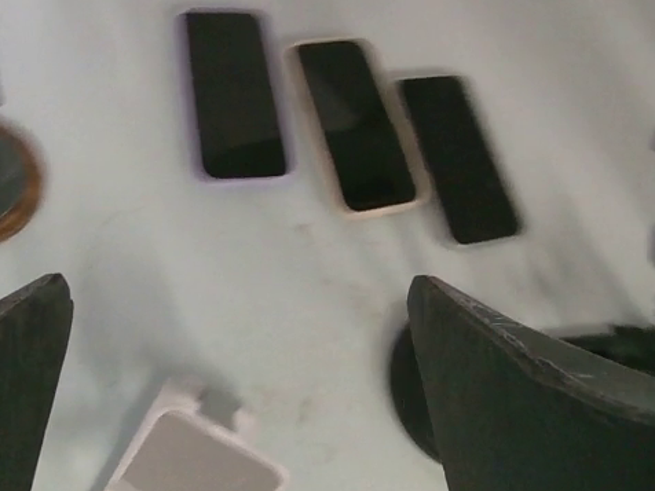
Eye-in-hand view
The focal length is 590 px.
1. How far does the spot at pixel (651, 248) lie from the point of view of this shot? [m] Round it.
0.53 m
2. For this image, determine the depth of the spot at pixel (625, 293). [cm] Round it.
50 cm
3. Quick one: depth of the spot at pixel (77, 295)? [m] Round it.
0.36 m
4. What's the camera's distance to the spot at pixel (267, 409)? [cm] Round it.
38 cm
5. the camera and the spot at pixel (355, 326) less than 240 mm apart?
Nope
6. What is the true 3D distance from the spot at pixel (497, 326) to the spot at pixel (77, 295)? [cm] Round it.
31 cm
